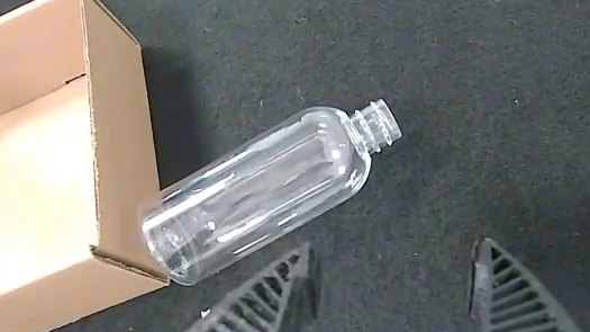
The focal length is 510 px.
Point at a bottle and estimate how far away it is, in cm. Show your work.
Position in the image: (300, 169)
Endpoints: (152, 253), (392, 116)
Size in the image = √((392 − 152)² + (253 − 116)²) = 276 px
True size ≈ 10.9 cm
Distance = focal length × true size ÷ size in the image = 510 × 10.9 ÷ 276 = 20.1 cm
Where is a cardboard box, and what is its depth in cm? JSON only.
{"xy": [79, 170], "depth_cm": 27.7}
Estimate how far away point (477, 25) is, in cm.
24.9
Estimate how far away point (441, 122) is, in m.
0.234
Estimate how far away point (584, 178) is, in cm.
20.8
